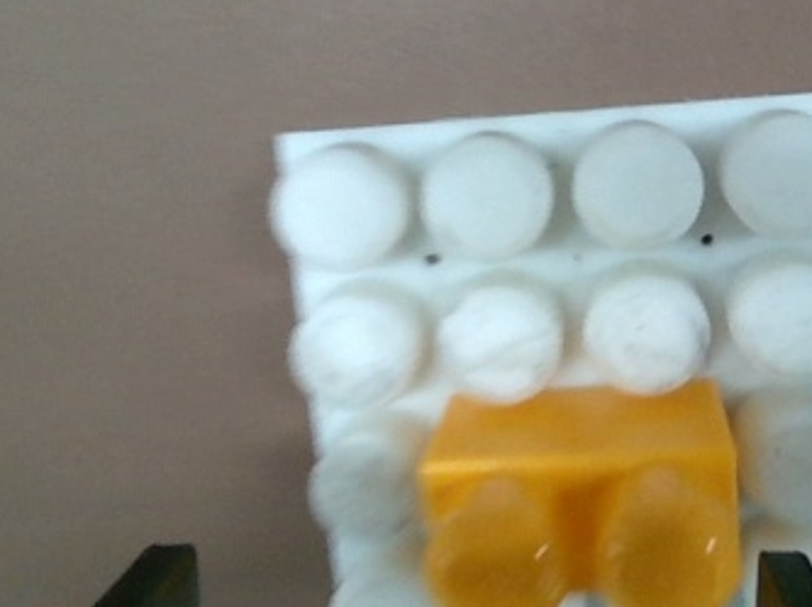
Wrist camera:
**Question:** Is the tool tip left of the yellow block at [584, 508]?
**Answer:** yes

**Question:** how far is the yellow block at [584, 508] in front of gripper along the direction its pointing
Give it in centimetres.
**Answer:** 2.1 centimetres

